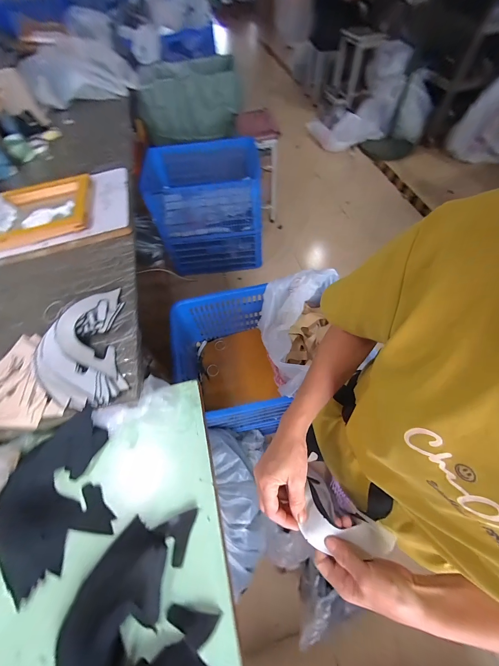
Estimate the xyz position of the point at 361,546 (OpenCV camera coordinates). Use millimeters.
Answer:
(147, 281, 341)

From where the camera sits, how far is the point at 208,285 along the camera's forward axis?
1.662m

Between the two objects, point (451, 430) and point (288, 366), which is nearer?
point (451, 430)

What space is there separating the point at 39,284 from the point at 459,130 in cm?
275.3

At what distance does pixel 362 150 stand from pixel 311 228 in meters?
0.939

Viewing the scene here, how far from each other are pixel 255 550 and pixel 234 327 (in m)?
0.730

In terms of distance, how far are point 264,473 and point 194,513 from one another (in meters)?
0.217

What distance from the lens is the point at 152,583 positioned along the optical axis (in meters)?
0.405

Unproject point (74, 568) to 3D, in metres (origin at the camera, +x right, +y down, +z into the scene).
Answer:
(-0.302, 0.406, 0.447)

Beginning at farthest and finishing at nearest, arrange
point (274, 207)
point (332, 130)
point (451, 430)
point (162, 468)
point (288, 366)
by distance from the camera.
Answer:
point (332, 130), point (274, 207), point (288, 366), point (162, 468), point (451, 430)

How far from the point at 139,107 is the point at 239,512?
2059mm

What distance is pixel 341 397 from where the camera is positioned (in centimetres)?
46.4

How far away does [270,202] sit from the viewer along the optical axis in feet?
5.762

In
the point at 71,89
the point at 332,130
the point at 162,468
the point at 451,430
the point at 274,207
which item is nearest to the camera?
the point at 451,430

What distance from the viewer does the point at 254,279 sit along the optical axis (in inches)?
66.66

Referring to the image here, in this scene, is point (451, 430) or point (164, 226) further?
point (164, 226)

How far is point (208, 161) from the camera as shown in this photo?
139.9 centimetres

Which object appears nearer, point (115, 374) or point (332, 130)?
point (115, 374)

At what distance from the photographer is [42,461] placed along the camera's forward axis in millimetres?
520

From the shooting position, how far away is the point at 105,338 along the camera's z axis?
0.618 m

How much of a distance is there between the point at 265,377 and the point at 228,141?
1.212 metres

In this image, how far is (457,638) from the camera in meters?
0.264

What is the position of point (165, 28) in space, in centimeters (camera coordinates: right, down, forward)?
(-55.3, -200.7, 170.8)
